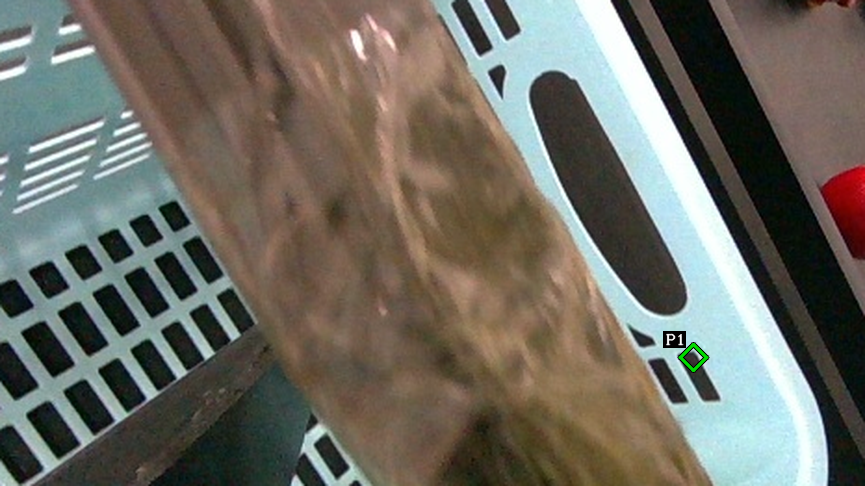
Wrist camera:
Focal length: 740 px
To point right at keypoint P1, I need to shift 5.5 centimetres right and 14.3 centimetres down.
